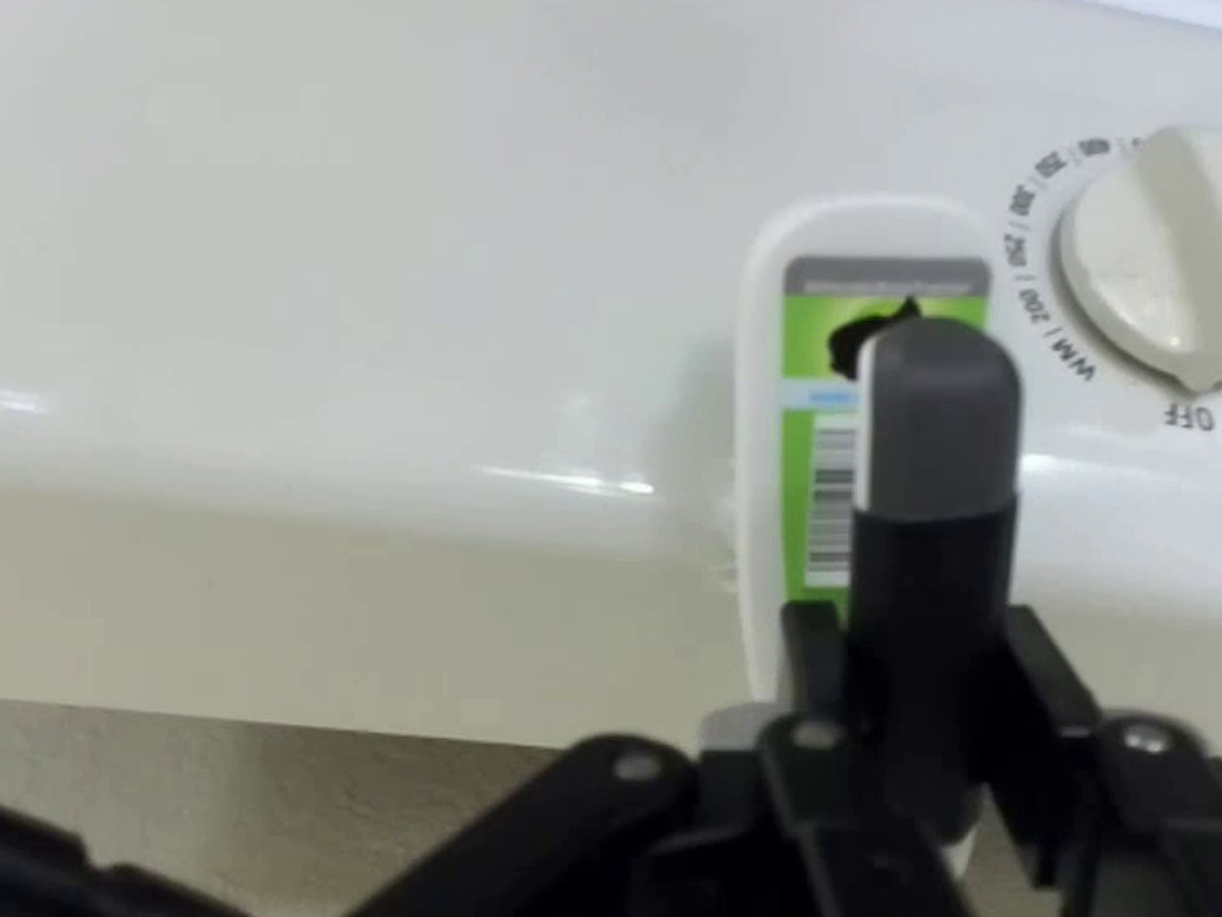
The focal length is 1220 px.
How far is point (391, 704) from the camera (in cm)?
23.8
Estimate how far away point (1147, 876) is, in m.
0.105
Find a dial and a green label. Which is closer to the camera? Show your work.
Dial: pixel (1176, 256), depth ~ 23.1 cm
Green label: pixel (848, 294), depth ~ 16.5 cm
Depths: 16.5 < 23.1
Closer: green label
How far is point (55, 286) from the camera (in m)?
0.198
